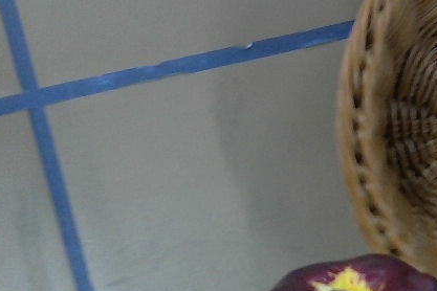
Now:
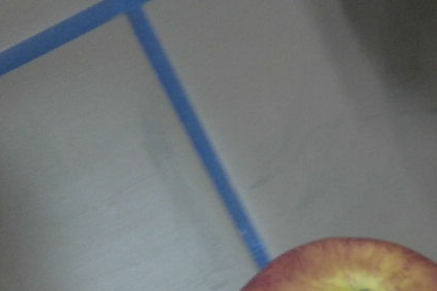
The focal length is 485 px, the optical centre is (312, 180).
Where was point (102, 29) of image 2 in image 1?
[3, 119]
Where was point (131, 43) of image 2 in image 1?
[26, 135]
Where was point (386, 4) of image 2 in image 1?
[260, 149]
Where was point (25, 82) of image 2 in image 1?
out of view
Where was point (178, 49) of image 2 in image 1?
[67, 149]
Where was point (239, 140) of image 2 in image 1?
[105, 239]
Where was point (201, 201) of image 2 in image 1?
[57, 289]
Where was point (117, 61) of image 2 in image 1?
[10, 148]
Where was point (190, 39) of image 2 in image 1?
[80, 142]
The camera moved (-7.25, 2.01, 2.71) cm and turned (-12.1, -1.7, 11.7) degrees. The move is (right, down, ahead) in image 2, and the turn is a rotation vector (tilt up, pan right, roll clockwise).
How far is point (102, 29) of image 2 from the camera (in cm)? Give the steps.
Same point in image 1: (3, 119)
Lens distortion: small
Without the rotation = (3, 119) rotated by (12.1, 1.7, -11.7) degrees = (-4, 79)
Shift in x = -4 − 102 = -106 px
Pixels from centre = -4 − 312 = -316 px
Depth = (focal length × move right − pixels from centre × move ahead) / shift = (485 × (-7.25) − (-316) × 2.71) / (-106) = (-3516.25 − (-856.36)) / (-106) = -2659.89 / (-106) = 25.1 cm
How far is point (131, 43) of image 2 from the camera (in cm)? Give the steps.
Same point in image 1: (26, 135)
Lens distortion: small
Without the rotation = (26, 135) rotated by (12.1, 1.7, -11.7) degrees = (23, 90)
Shift in x = 23 − 131 = -108 px
Pixels from centre = 23 − 312 = -289 px
Depth = (focal length × move right − pixels from centre × move ahead) / shift = (485 × (-7.25) − (-289) × 2.71) / (-108) = (-3516.25 − (-783.19)) / (-108) = -2733.06 / (-108) = 25.3 cm
